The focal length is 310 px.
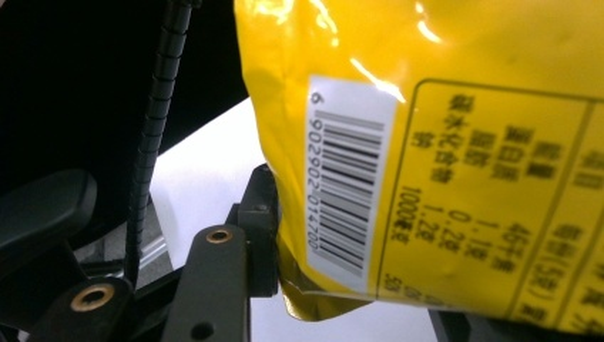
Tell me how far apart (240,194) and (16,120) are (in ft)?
2.368

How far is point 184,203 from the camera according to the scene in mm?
333

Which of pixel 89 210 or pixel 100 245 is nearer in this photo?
pixel 89 210

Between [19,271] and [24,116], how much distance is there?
0.636 metres

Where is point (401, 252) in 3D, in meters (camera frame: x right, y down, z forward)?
(0.023, 0.019, 0.072)

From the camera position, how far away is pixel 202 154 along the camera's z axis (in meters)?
0.378

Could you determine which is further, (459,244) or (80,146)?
(80,146)

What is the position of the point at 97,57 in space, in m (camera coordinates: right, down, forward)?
(-0.465, -0.257, 0.700)

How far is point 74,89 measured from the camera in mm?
720

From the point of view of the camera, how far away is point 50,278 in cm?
27.9

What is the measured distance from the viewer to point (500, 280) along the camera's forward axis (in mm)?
67

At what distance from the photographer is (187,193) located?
1.123ft

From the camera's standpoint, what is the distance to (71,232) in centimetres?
24.9

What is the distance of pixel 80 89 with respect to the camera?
725mm

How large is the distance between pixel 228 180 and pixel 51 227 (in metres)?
0.153

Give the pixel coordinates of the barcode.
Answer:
[349, 193]

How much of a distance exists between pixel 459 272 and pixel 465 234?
0.034 feet
